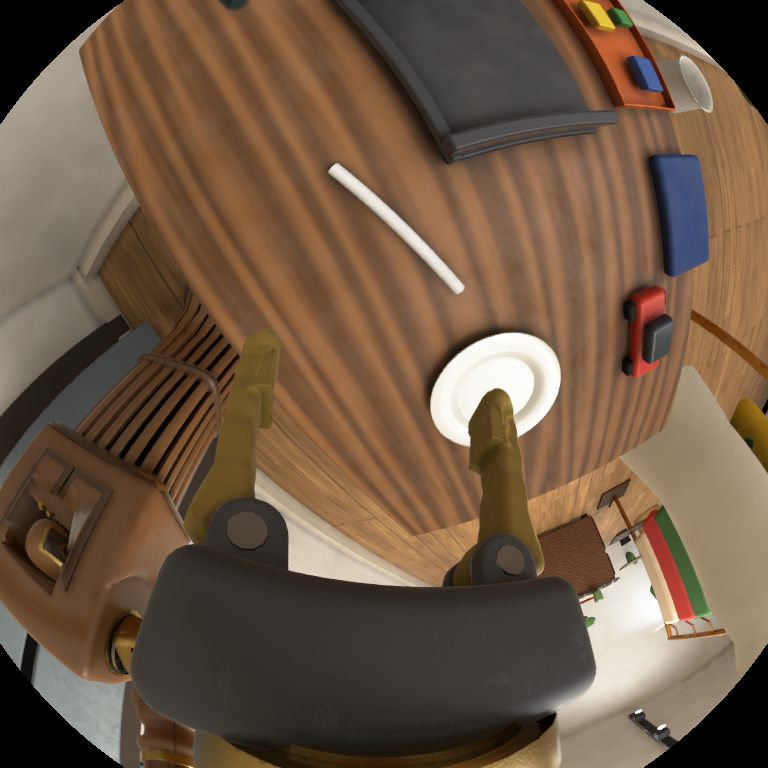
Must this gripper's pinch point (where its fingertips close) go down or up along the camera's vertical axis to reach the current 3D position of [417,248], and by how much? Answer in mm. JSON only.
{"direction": "up", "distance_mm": 116}

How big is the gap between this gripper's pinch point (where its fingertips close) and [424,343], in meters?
0.162

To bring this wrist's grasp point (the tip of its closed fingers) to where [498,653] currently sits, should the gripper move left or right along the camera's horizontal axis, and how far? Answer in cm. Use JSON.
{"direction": "right", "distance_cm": 2.0}

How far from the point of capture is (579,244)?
0.709ft

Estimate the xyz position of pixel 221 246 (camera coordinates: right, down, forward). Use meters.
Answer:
(-0.159, -0.135, 0.219)

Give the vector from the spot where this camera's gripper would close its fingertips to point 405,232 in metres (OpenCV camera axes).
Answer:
(0.019, -0.127, 0.076)

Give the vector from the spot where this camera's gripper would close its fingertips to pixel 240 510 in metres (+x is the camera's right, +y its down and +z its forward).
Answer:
(-0.031, 0.029, -0.084)

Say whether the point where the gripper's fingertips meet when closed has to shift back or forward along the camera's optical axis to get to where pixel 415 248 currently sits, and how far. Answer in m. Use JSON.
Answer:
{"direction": "forward", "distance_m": 0.085}

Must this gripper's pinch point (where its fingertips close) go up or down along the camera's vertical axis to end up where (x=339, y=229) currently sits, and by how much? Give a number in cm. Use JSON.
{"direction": "up", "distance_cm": 13.6}

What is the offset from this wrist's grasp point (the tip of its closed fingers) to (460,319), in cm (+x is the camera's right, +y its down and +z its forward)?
(7.8, -6.5, 13.5)

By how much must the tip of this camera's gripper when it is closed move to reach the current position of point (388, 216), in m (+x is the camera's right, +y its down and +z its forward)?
(0.005, -0.138, 0.068)

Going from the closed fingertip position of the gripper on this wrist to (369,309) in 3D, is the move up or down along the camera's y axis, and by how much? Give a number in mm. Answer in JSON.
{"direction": "up", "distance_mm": 72}

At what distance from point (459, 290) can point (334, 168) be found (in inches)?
6.11

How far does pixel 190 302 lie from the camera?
0.711 meters

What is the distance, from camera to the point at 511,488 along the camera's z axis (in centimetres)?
8.4

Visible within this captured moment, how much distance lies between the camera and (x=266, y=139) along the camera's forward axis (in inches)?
6.42

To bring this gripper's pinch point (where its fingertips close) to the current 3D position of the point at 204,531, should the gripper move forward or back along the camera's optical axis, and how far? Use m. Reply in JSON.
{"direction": "back", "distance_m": 0.089}

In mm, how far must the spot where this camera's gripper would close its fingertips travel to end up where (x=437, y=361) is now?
175
